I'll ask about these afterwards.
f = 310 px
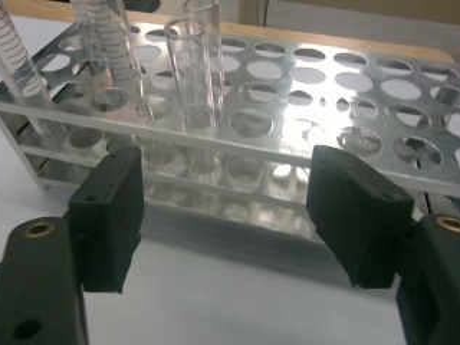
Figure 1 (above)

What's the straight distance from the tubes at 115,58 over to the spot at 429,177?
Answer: Roughly 0.146 meters
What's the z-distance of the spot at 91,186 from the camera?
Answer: Roughly 0.076 meters
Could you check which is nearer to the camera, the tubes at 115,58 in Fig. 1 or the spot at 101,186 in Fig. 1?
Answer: The spot at 101,186 in Fig. 1
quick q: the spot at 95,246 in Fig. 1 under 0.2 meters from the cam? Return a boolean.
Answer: True
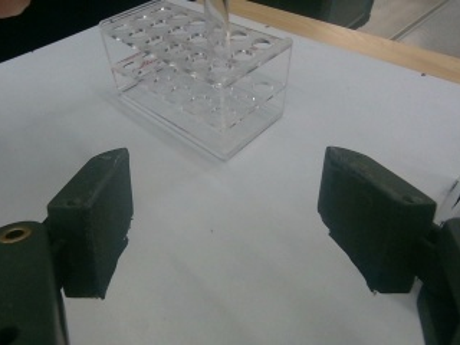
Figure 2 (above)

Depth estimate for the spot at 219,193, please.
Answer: Roughly 0.234 meters
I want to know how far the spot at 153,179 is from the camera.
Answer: Roughly 0.243 meters
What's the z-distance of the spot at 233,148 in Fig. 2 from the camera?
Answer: Roughly 0.258 meters
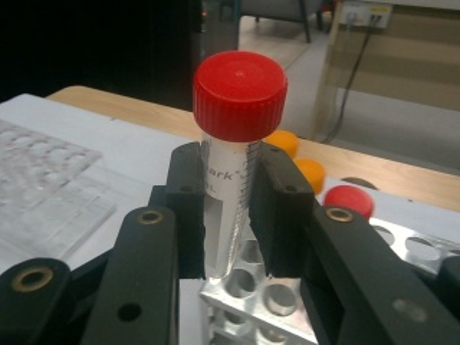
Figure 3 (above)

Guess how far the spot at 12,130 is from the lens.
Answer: Roughly 0.297 meters
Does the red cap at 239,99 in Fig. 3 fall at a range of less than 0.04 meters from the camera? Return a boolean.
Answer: False
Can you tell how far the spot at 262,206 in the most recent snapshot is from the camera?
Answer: Roughly 0.089 meters
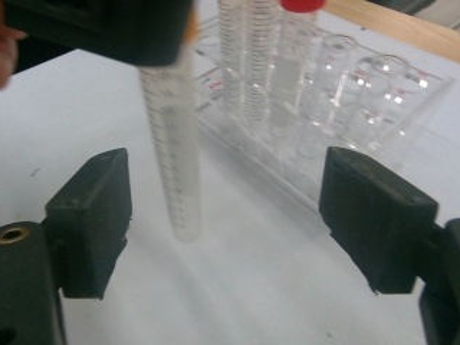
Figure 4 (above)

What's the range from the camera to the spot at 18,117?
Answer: Roughly 0.277 meters
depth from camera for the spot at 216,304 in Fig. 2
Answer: Roughly 0.179 meters
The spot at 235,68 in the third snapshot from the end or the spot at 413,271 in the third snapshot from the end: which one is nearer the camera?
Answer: The spot at 413,271 in the third snapshot from the end
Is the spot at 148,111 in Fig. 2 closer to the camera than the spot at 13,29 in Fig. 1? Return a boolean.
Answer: False
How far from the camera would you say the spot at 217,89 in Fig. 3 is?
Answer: Roughly 0.065 meters
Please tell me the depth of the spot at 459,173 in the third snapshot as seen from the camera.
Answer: Roughly 1.562 meters
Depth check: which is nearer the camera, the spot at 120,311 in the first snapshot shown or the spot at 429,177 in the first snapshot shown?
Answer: The spot at 429,177 in the first snapshot shown
